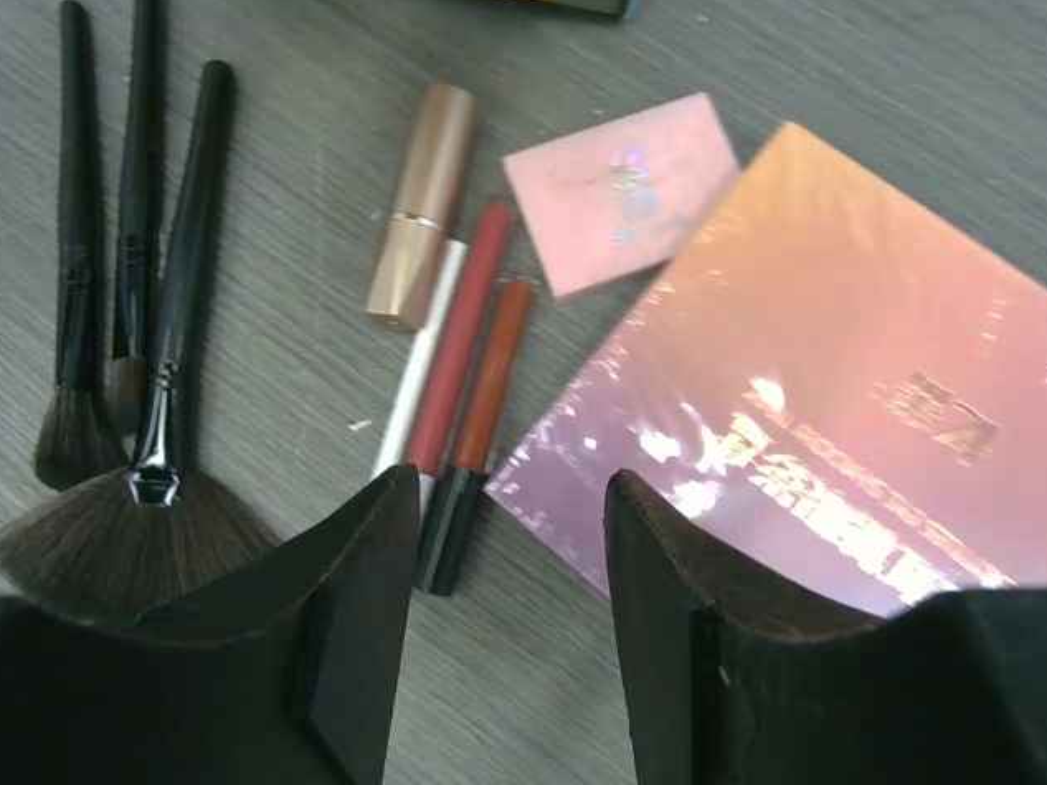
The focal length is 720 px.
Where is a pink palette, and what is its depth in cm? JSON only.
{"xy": [620, 185], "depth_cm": 23.3}
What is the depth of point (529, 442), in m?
0.22
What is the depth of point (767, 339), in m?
0.21
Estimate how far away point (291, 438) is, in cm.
22.9
